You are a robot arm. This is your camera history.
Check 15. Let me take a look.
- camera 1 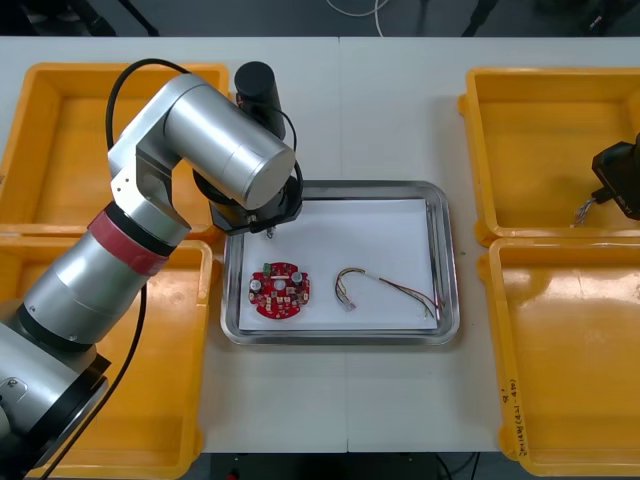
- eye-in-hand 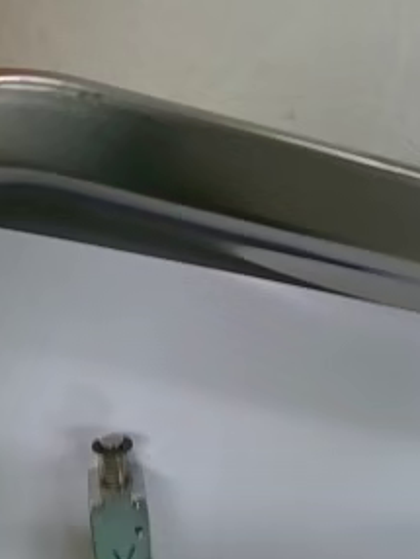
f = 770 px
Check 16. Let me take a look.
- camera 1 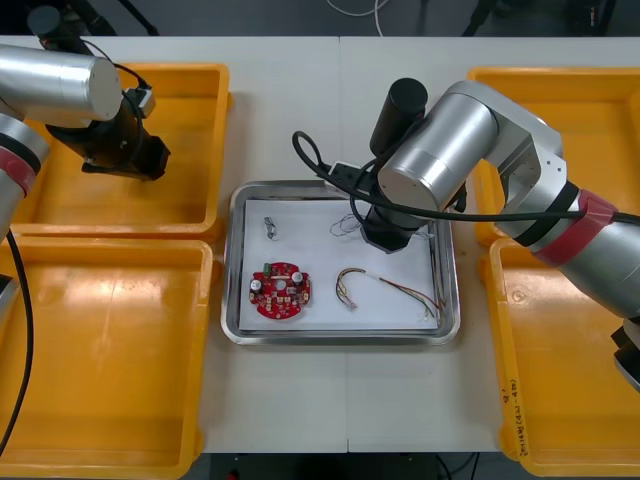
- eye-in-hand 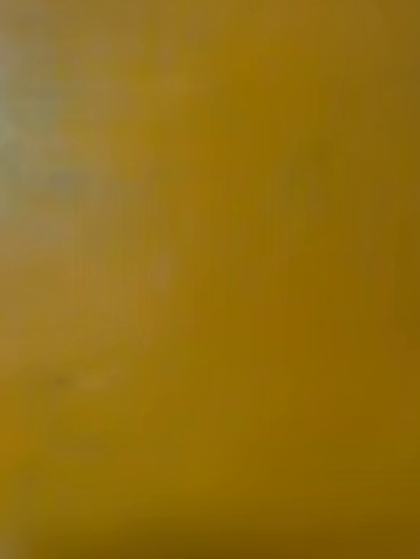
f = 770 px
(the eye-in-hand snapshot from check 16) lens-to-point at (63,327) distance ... 9.0 centimeters
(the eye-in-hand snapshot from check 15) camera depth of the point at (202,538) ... 14.4 centimeters
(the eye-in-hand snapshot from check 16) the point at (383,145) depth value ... 8.9 centimeters
